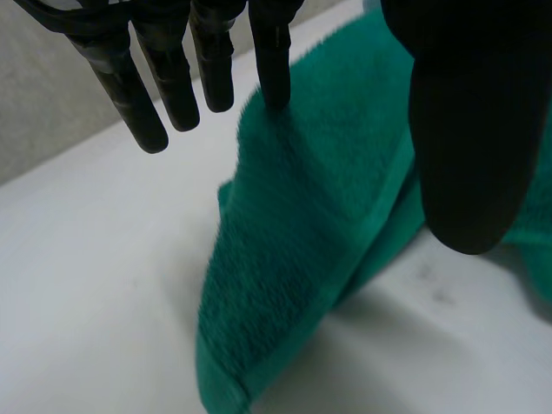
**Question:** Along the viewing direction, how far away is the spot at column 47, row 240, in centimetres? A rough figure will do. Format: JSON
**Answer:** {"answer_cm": 35}

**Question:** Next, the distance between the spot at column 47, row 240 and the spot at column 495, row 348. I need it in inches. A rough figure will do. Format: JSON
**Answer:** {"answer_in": 15}

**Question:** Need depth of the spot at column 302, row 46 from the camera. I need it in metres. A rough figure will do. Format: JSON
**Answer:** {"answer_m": 0.63}

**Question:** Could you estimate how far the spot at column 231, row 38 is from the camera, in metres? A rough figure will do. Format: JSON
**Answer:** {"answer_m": 0.74}

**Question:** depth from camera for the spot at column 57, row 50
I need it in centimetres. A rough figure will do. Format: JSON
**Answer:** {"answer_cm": 58}

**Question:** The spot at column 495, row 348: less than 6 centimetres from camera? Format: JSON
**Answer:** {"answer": false}

